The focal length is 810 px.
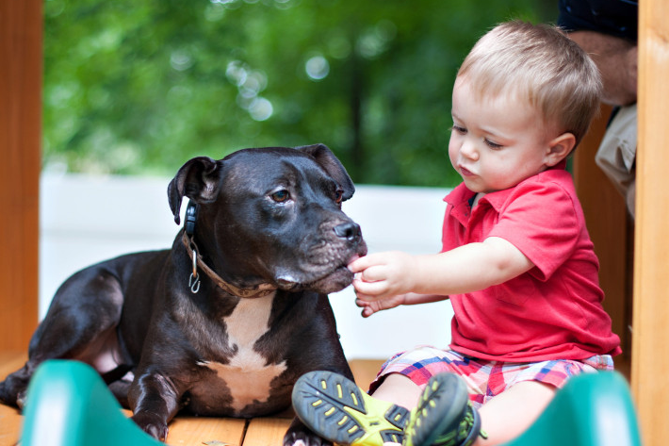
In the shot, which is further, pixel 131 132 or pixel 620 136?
pixel 131 132

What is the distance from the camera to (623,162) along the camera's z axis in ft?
11.1

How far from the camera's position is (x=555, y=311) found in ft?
8.46

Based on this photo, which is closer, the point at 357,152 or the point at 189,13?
the point at 189,13

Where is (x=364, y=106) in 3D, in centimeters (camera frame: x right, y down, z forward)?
(46, -181, 1260)

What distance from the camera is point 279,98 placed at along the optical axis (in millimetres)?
12313

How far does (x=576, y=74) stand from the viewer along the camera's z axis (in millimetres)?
2622

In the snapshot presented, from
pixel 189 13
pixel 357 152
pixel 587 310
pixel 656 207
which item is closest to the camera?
pixel 656 207

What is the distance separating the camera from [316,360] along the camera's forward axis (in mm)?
2796

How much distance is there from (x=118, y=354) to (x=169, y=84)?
8.44 metres

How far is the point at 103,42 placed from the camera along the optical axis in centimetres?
1140

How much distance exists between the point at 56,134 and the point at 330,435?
1097 cm

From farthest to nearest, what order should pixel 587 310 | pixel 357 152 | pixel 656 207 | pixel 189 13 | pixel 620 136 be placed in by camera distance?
pixel 357 152 → pixel 189 13 → pixel 620 136 → pixel 587 310 → pixel 656 207

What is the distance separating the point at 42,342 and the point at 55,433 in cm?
171

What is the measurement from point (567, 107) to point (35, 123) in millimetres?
3013

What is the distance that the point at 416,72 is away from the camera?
36.7ft

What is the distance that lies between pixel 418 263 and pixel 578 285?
27.6 inches

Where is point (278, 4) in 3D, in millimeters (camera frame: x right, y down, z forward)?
(-815, -3176, 11833)

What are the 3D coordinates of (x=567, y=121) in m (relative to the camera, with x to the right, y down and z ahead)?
(0.75, -0.33, 2.63)

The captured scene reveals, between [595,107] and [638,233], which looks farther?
[595,107]

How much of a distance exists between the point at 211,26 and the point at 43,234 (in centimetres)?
461

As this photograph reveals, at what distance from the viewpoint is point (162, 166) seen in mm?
12292

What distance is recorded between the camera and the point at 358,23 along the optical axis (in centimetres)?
1185
